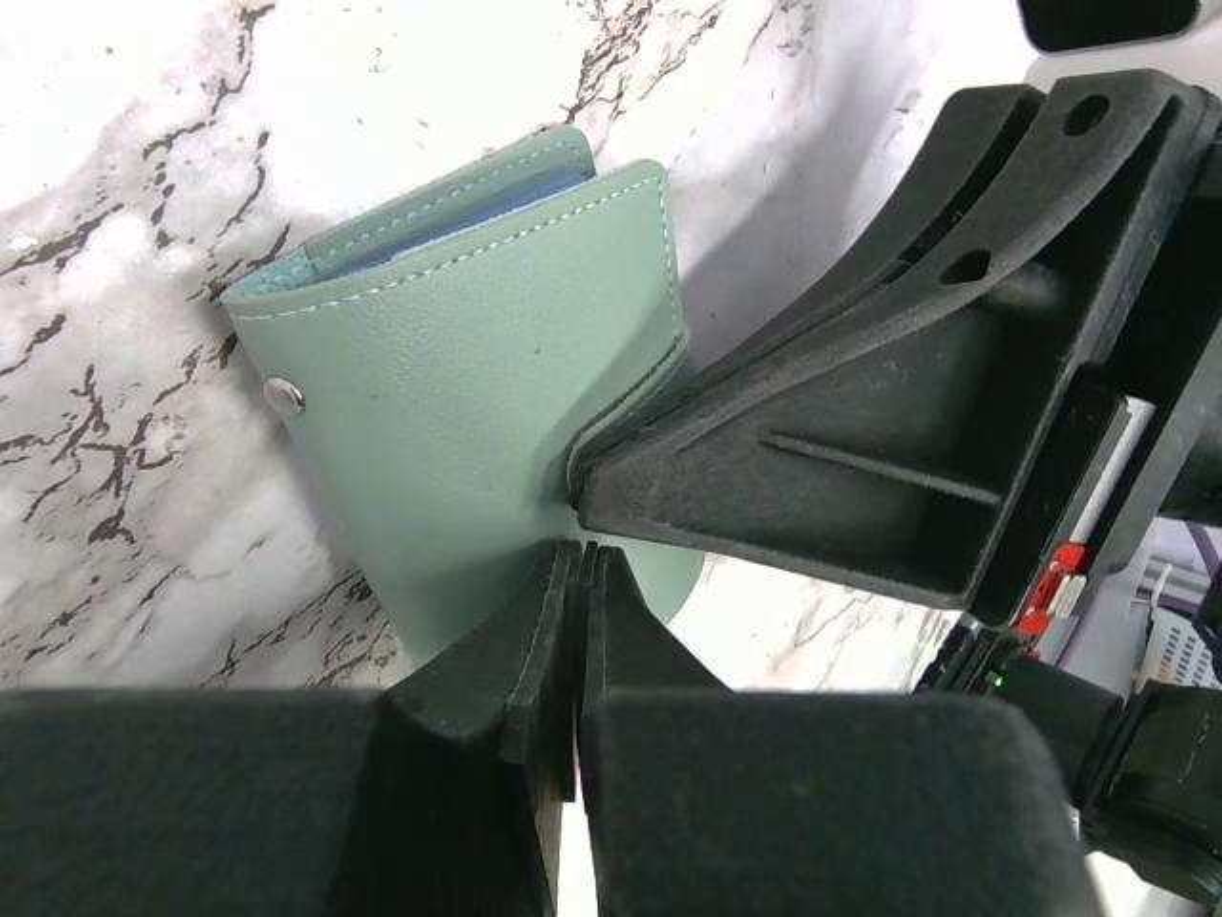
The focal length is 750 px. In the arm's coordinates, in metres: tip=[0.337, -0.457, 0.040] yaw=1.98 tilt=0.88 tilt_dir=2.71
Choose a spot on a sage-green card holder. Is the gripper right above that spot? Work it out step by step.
Sage-green card holder: at (447, 339)
Going straight down, the gripper lands at: (520, 529)
Offset right in the image ≈ -0.029 m
Offset up in the image ≈ 0.047 m
Image right, in the arm's axes = (cos(yaw), sin(yaw)) = (cos(1.98), sin(1.98)) = (-0.398, 0.917)
Image up, in the arm's axes = (-sin(yaw), cos(yaw)) = (-0.917, -0.398)
Move = offset right * image right + offset up * image up = -0.029 * (-0.398, 0.917) + 0.047 * (-0.917, -0.398) = (-0.032, -0.045) m
Goal = tip + move = (0.337, -0.457) + (-0.032, -0.045) = (0.305, -0.502) m
Distance to move = sqrt((-0.032)^2 + (-0.045)^2) = 0.055 m
Lined up (within 0.02 m)? 0.055 >= 0.02, so no
